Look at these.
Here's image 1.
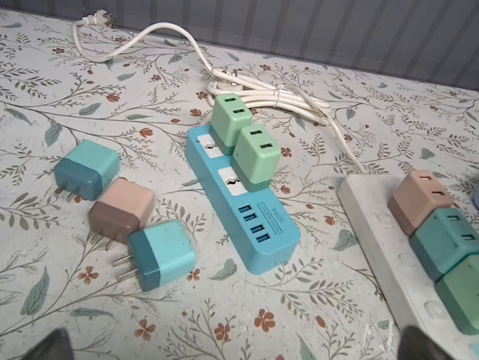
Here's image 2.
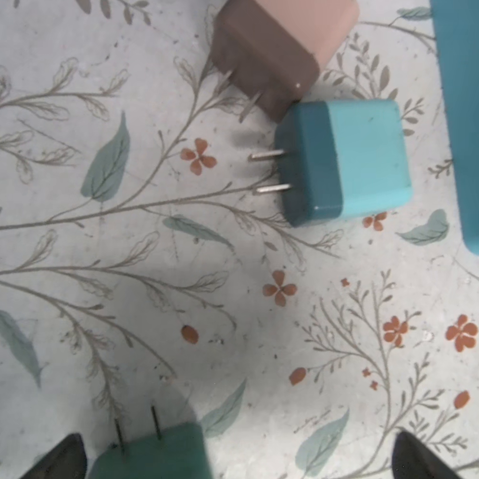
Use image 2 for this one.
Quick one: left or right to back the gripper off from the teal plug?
Left.
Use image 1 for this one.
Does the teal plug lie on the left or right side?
Left.
